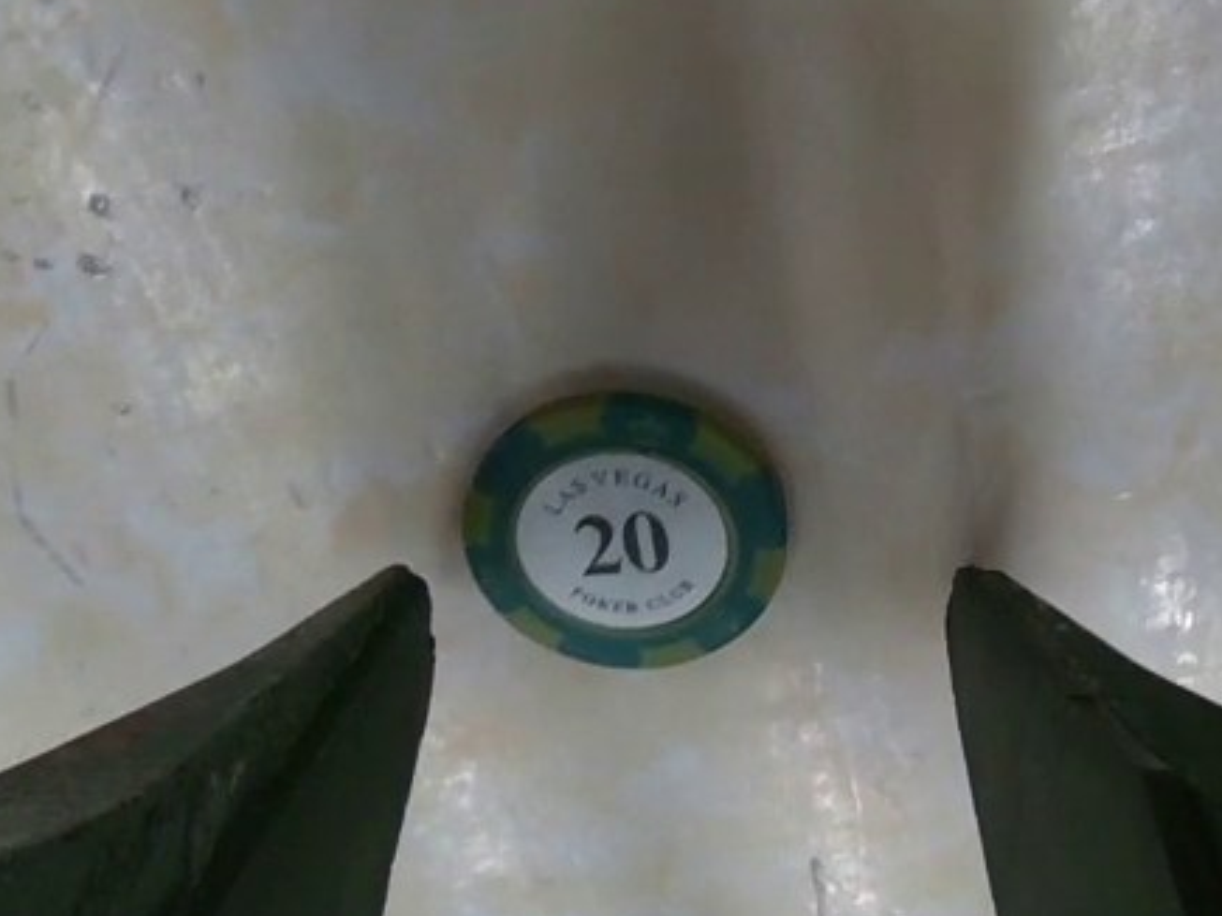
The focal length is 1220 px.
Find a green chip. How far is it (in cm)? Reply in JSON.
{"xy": [625, 512], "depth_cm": 14.9}
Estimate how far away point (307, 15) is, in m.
0.122
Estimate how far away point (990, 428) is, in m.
0.143
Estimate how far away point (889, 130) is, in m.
0.126
